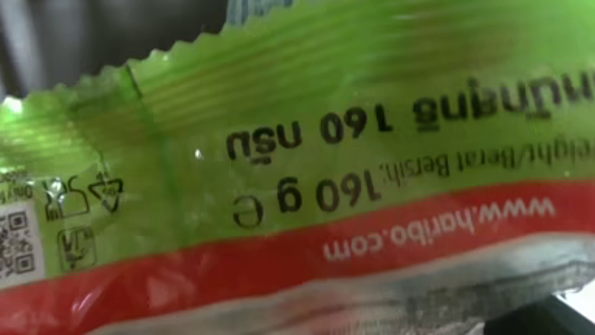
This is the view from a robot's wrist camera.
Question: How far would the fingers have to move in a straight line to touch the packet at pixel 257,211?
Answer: That's about 4.0 centimetres.

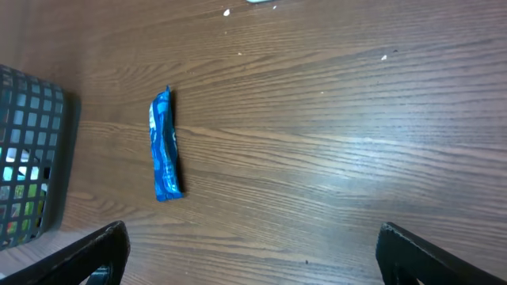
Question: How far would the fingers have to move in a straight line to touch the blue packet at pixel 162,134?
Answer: That's about 37.7 centimetres.

